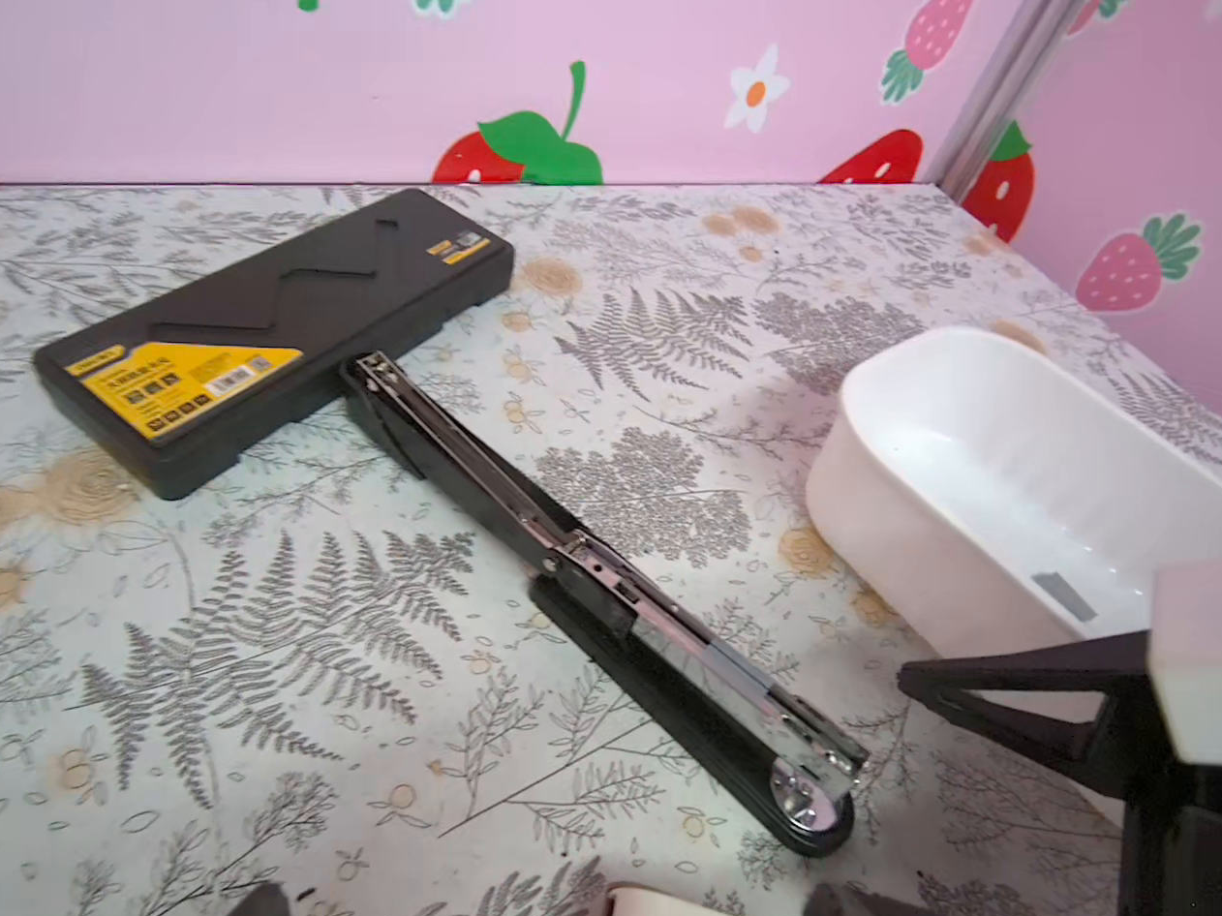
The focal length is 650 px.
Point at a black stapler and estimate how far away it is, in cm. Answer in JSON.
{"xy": [768, 747], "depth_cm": 24.2}
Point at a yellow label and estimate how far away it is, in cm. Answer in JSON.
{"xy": [174, 380], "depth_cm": 29.1}
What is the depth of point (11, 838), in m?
0.204
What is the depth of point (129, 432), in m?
0.273
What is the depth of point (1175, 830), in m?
0.171
